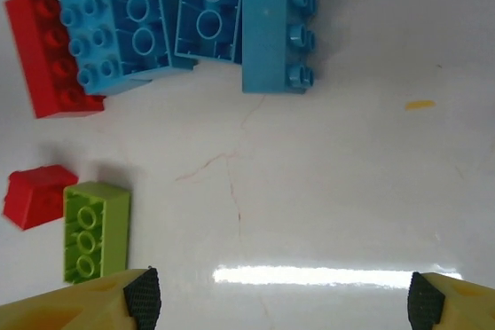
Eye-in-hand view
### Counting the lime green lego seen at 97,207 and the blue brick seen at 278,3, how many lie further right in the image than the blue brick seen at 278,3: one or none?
none

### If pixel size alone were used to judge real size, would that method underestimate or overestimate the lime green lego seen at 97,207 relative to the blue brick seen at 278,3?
underestimate

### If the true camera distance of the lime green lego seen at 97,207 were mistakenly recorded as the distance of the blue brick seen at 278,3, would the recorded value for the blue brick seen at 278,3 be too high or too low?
too high

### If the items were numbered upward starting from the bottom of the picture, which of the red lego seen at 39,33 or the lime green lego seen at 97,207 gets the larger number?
the red lego

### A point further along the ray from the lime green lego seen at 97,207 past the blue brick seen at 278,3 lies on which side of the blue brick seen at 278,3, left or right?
right

